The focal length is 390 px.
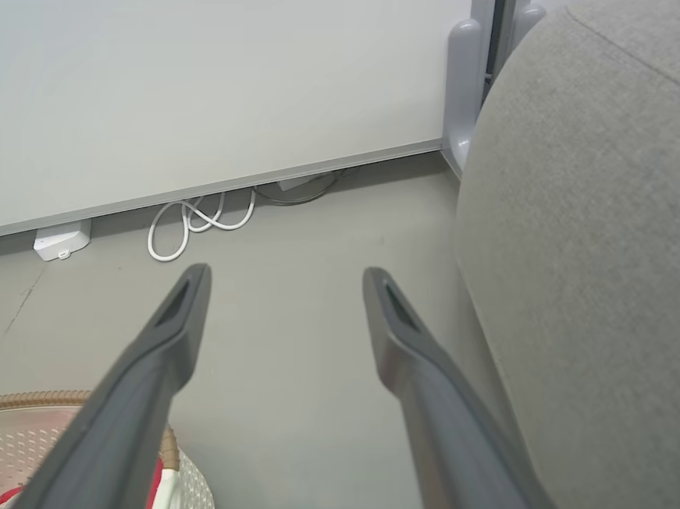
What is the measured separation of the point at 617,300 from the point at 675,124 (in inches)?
2.83

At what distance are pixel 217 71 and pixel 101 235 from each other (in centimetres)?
40.9

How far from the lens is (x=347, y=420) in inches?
16.22

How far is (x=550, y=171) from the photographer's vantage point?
0.705 feet

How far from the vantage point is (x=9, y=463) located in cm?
34.6

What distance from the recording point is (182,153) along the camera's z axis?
0.558 metres

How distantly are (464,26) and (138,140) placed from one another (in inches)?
18.43

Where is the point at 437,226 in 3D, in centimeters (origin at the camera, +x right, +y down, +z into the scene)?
(14.5, -4.2, 60.0)

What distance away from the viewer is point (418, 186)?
670mm

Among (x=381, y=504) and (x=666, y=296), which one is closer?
(x=666, y=296)

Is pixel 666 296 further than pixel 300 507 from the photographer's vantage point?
No

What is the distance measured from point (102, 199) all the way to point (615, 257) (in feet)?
2.205

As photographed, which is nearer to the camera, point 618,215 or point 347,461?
point 618,215

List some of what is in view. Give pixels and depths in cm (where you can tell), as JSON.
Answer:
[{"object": "pale wall panel", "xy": [144, 81], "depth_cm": 47.5}, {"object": "coiled white cable", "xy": [191, 221]}]

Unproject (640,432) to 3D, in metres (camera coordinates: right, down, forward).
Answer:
(0.116, 0.069, 0.156)

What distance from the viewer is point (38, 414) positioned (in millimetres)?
316

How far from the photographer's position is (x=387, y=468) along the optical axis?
37.7 cm

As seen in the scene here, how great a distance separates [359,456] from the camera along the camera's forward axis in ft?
1.267
